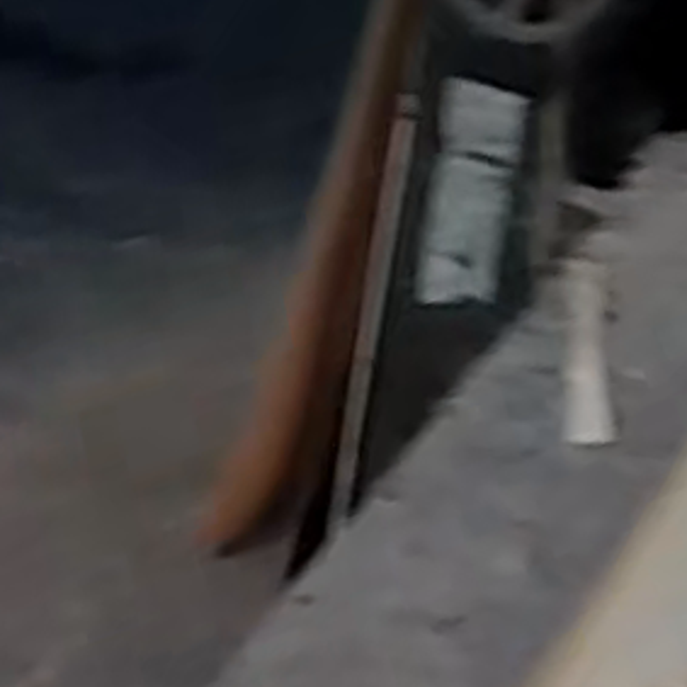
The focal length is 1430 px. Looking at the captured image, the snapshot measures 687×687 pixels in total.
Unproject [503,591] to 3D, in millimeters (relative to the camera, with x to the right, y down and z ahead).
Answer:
(98, 152, 897)

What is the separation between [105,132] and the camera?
2.42 m

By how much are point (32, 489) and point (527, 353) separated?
42.13 inches

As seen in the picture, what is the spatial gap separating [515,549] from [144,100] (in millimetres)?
1645

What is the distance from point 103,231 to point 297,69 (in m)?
0.45

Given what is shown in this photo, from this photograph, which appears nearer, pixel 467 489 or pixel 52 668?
pixel 467 489

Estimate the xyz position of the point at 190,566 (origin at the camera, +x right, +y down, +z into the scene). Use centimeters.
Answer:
(-20.6, 30.0, 192.3)

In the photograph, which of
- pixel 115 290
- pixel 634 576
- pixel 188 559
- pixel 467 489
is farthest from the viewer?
pixel 115 290

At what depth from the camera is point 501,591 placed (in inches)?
35.30

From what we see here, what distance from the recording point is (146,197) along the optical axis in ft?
7.85

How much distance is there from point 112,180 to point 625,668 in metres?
1.79

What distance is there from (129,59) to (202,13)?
157mm

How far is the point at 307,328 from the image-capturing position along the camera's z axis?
1.65m

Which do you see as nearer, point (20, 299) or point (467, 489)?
point (467, 489)

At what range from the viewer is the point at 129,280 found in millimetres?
2403

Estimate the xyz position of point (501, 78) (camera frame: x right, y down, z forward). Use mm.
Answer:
(142, -239, 1292)

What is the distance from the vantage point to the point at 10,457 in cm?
199.4

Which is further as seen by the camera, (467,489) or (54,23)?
(54,23)

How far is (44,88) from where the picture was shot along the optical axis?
2.45m

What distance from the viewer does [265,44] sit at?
7.550 ft

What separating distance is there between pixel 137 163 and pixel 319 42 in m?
0.39

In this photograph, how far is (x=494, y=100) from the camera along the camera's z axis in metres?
1.31

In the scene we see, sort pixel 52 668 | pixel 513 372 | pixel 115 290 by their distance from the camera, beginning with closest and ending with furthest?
pixel 513 372 → pixel 52 668 → pixel 115 290
